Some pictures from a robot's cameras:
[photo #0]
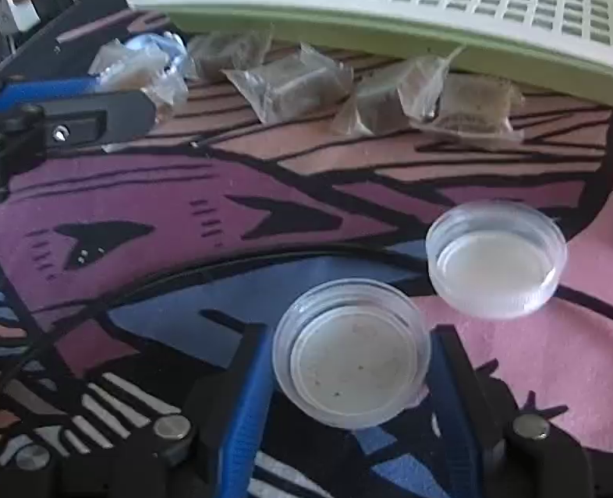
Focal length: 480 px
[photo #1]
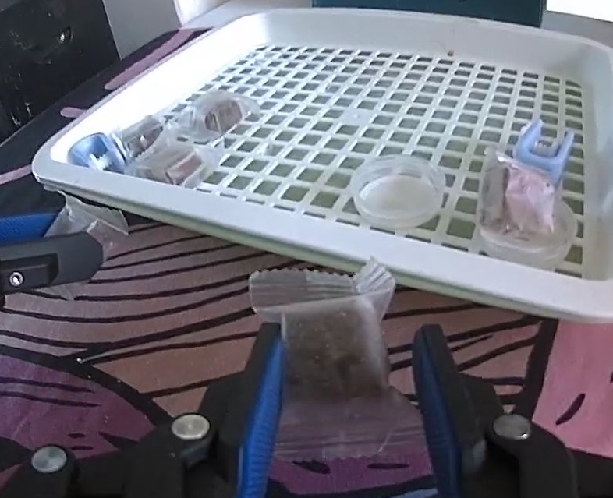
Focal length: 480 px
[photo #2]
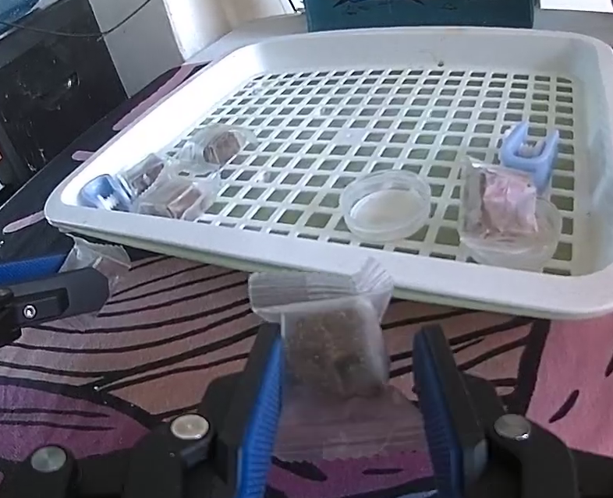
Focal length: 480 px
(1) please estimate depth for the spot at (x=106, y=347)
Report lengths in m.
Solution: 0.213 metres
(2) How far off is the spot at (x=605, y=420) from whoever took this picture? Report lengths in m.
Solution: 0.128 metres
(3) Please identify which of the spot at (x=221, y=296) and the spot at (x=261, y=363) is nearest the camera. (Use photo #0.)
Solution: the spot at (x=261, y=363)
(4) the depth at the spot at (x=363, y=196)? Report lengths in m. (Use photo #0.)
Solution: 0.167 metres
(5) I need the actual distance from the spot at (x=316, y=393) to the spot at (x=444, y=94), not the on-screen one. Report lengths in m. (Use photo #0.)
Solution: 0.116 metres
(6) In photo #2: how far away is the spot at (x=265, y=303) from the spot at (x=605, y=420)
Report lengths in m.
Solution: 0.115 metres
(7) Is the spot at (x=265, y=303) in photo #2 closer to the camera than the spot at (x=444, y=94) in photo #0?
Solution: yes
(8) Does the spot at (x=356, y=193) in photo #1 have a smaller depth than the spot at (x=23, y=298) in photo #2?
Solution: no
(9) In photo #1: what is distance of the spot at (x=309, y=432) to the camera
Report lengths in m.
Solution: 0.118 metres
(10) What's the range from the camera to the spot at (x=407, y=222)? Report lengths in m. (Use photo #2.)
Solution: 0.207 metres
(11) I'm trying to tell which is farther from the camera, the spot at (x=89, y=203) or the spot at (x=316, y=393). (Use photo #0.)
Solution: the spot at (x=89, y=203)
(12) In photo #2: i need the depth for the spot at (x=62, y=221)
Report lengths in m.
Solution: 0.240 metres
